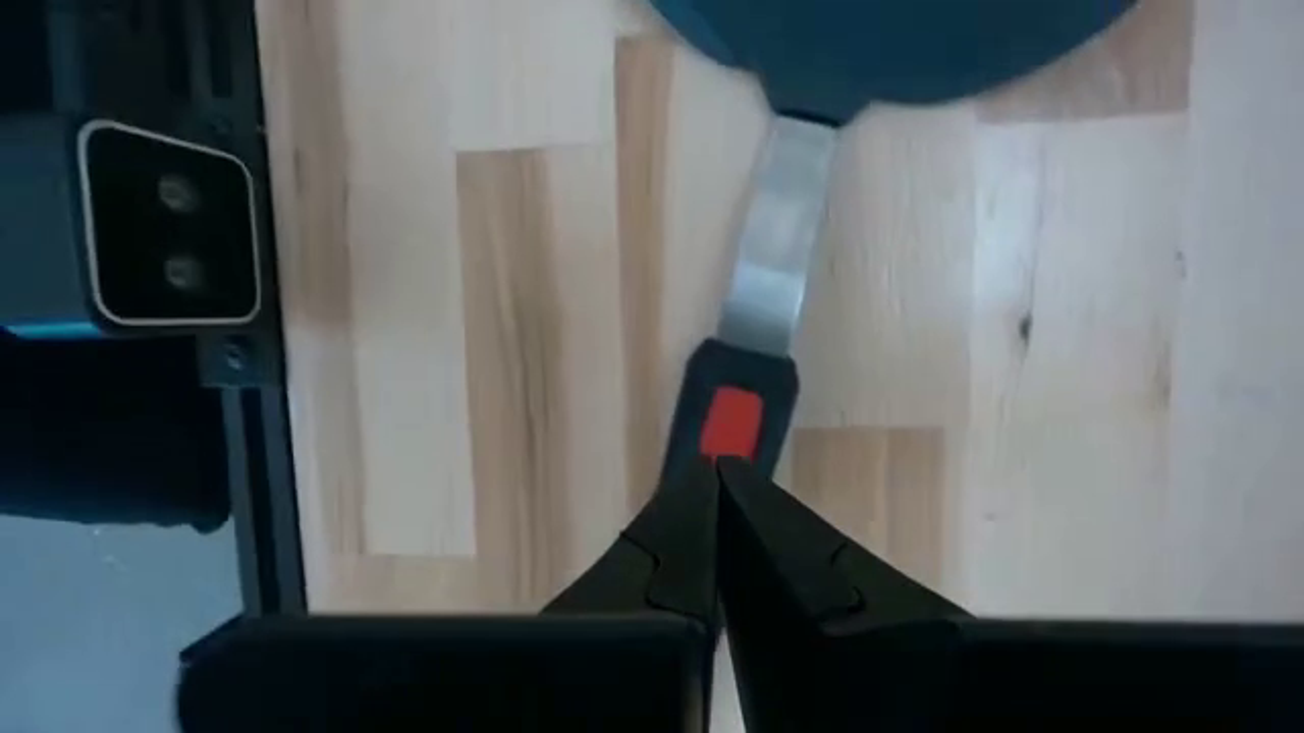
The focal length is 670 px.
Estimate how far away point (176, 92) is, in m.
0.17
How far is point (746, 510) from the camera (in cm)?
8.2
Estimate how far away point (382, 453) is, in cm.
18.8
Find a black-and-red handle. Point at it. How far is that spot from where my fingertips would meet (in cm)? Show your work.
Where the fingertips would meet: at (716, 483), depth: about 10.9 cm
Black-and-red handle: at (740, 387), depth: about 15.1 cm
Forward = object depth - fingertip depth = 15.1 - 10.9 = 4.2 cm
Right of the fingertips: about 0.9 cm
Down from the fingertips: about -1.5 cm
Distance = sqrt(forward^2 + right^2 + down^2) = sqrt(4.2^2 + 0.9^2 + (-1.5)^2) = 4.5 cm
